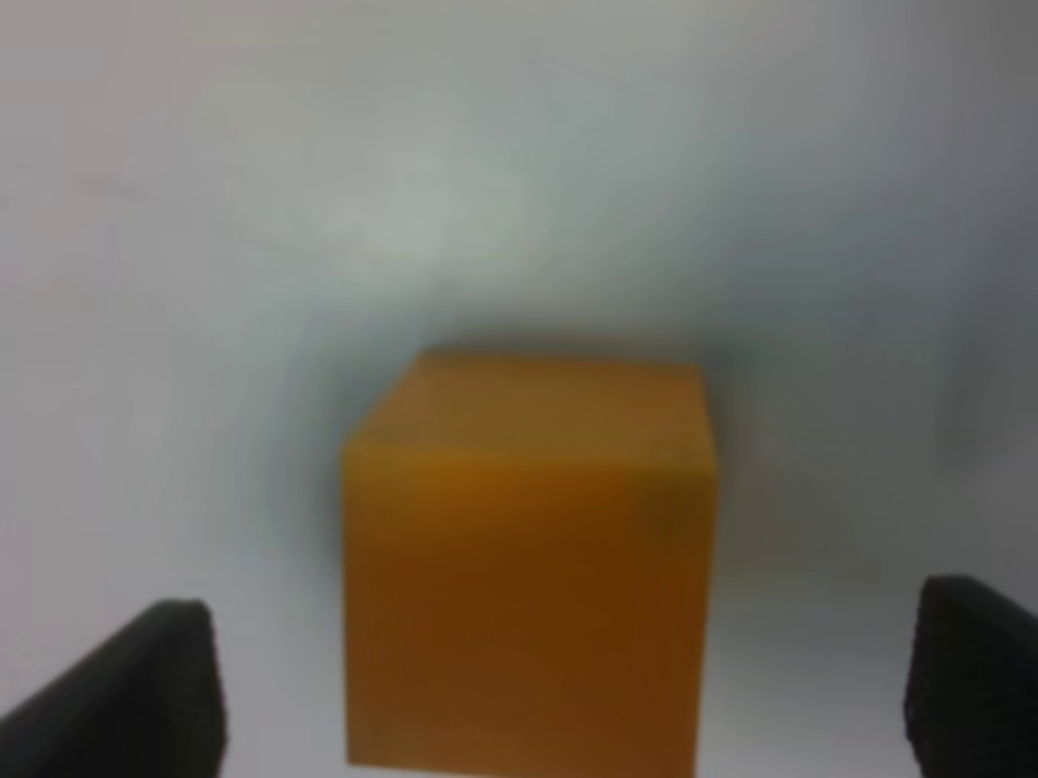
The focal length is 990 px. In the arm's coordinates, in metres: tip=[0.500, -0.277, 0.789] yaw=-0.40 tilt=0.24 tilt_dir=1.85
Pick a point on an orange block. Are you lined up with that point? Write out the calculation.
Orange block: pixel (531, 498)
Going straight down, the gripper lands at: (542, 636)
Error right in the image ≈ -0.001 m
Error up in the image ≈ 0.020 m
Image right, in the arm's axes = (cos(yaw), sin(yaw)) = (cos(-0.40), sin(-0.40)) = (0.921, -0.389)
Image up, in the arm's axes = (-sin(yaw), cos(yaw)) = (0.389, 0.921)
Move = error right × image right + error up × image up = -0.001 × (0.921, -0.389) + 0.020 × (0.389, 0.921) = (0.007, 0.019) m
Target = tip + move = (0.500, -0.277) + (0.007, 0.019) = (0.507, -0.258) m
Distance to move = √(0.007² + 0.019²) = 0.02025 m
Lined up (within 0.02 m)? 0.02025 ≥ 0.02, so no
